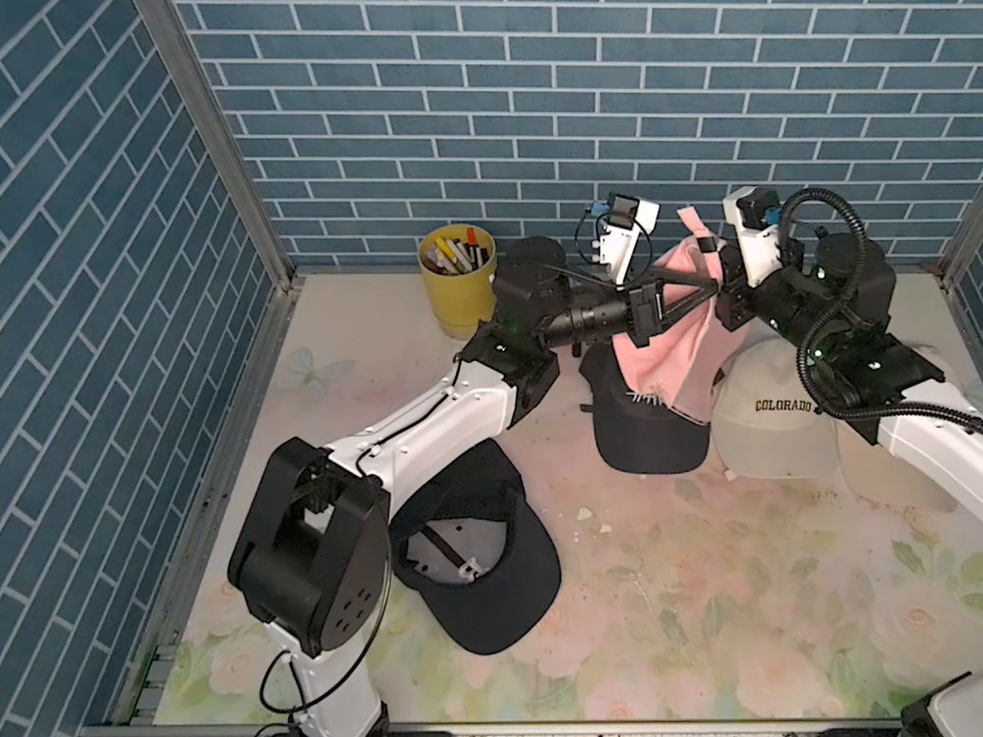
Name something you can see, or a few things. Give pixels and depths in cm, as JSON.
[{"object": "black baseball cap", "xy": [469, 536], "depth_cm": 91.6}, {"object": "yellow pen holder cup", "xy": [455, 283], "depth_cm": 104.8}]
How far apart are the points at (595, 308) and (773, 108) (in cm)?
52.2
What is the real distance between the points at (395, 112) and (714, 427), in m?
0.65
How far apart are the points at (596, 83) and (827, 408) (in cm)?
60.6
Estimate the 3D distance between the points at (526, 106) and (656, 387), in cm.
47.8
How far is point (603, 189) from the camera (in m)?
1.14
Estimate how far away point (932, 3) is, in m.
0.91
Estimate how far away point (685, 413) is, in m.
0.85
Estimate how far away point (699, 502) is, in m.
0.96
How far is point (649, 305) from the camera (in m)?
0.68
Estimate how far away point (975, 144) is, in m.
1.08
